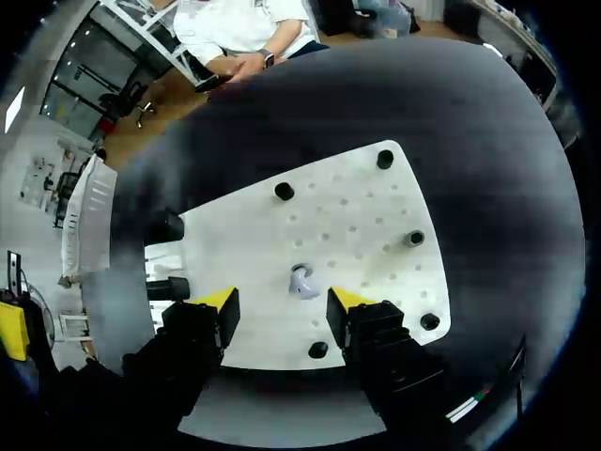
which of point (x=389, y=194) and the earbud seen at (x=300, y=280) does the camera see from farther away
Point (x=389, y=194)

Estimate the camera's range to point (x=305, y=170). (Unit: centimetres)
15.5 cm

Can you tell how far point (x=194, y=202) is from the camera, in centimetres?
19.9 cm

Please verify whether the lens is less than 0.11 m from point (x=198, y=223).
No

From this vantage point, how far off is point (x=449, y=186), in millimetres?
119 mm

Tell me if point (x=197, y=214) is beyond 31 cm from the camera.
No

